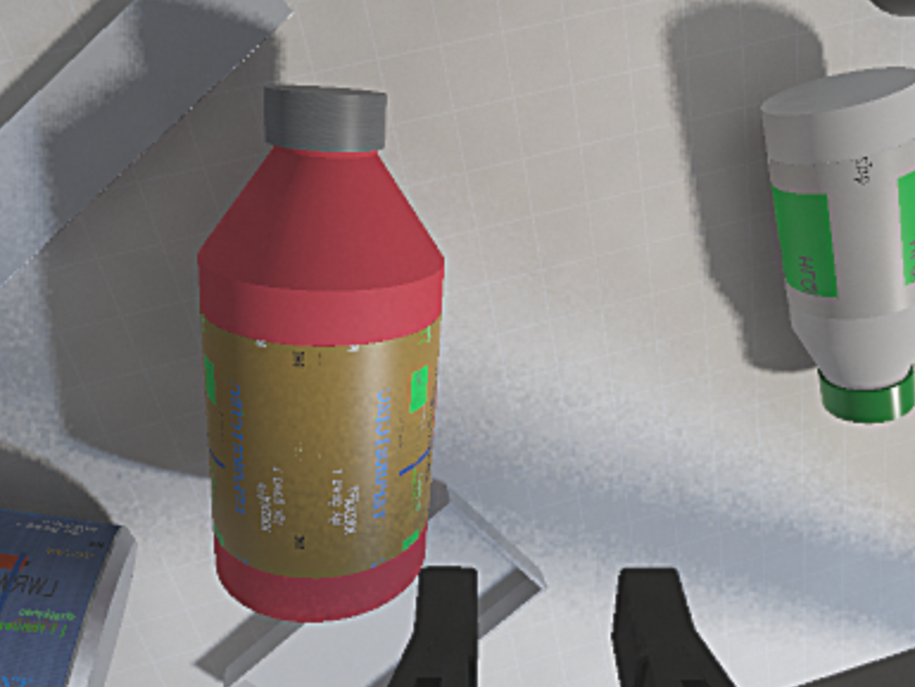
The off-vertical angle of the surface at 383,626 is 90 degrees.
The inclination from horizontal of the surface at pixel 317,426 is 3 degrees.
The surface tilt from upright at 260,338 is 62 degrees.
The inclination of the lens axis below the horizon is 65 degrees.
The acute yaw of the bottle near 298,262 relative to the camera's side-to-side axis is 86 degrees.
